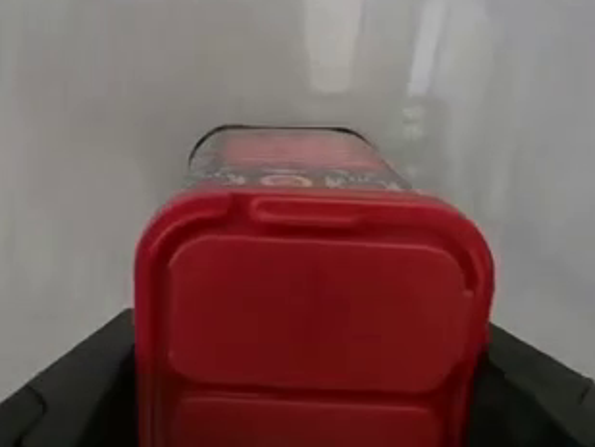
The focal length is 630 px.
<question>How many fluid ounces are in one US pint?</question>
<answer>There are 16 US fluid ounces in one US pint.</answer>
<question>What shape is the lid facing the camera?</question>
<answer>It is roughly a rectangle with rounded corners.</answer>
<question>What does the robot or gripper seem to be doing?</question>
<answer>It seems to be holding or grasping a container above a pale, shiny surface.</answer>
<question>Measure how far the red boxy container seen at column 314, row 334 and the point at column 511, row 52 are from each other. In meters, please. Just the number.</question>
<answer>0.112</answer>
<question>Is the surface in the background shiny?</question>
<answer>Yes, it shows reflections.</answer>
